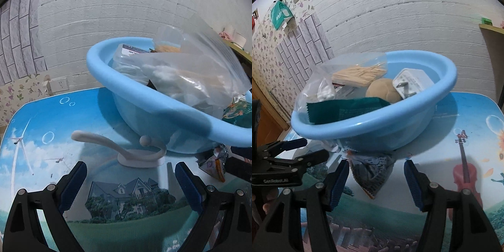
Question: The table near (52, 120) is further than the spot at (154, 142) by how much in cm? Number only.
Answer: 6.1

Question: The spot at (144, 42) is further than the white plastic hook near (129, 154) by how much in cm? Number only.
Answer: 6.4

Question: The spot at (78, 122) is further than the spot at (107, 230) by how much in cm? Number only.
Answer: 8.3

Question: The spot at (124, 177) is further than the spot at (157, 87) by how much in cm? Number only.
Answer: 4.9

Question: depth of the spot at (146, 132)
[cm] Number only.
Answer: 11.1

